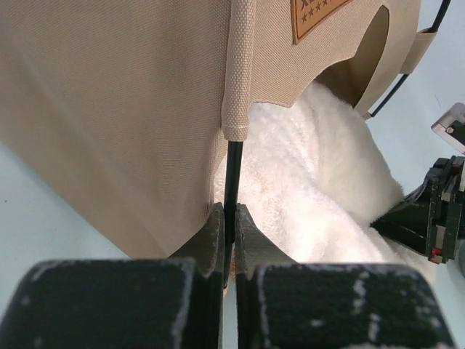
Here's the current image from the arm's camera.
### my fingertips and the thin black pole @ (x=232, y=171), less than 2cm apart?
no

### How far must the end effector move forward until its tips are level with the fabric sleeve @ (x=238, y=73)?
about 1.5cm

